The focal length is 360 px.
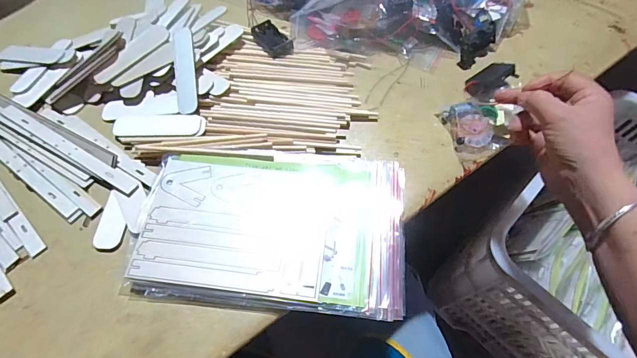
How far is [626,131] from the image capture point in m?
0.64

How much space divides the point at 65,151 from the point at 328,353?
0.49 meters

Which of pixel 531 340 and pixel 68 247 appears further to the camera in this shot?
pixel 531 340

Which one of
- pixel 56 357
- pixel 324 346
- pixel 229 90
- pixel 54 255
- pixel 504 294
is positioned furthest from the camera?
pixel 324 346

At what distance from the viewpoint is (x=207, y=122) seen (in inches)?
16.65

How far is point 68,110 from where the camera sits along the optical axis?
0.45 meters

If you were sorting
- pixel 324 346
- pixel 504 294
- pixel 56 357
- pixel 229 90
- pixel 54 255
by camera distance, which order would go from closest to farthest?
pixel 56 357 → pixel 54 255 → pixel 229 90 → pixel 504 294 → pixel 324 346

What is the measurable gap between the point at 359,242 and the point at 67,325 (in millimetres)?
279

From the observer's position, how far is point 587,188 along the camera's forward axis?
324 mm

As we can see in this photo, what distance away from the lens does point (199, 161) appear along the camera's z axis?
0.40 meters

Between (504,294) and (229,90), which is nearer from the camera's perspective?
(229,90)

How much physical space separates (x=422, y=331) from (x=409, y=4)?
0.46 meters

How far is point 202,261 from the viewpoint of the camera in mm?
344

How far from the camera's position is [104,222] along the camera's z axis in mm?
376

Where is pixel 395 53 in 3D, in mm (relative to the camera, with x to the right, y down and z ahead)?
(106, -174, 501)

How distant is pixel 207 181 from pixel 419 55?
331 millimetres

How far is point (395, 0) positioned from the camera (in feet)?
1.57

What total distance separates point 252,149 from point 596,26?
534 millimetres

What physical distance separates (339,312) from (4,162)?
401 millimetres

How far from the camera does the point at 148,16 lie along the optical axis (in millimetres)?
486

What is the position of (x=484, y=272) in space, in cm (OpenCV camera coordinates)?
(24.4, 13.8, 53.4)

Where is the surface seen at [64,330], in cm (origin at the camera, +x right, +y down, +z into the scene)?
(-23.0, 13.7, 32.8)
